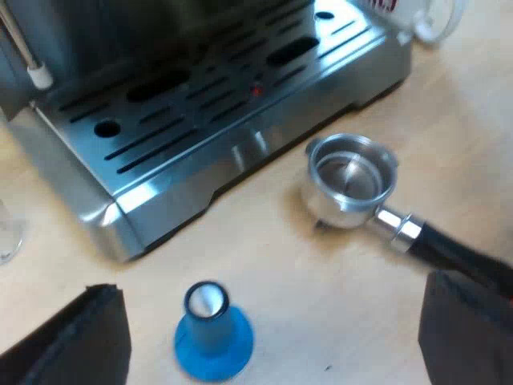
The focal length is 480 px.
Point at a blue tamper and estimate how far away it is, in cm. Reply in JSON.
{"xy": [212, 332], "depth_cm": 26.4}
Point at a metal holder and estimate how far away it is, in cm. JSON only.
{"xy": [350, 177], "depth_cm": 34.3}
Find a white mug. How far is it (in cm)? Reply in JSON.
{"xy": [425, 20], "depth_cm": 49.8}
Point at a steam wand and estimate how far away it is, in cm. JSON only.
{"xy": [24, 56], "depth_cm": 32.3}
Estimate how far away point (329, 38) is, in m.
0.42
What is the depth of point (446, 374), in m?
0.11
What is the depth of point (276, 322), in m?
0.33
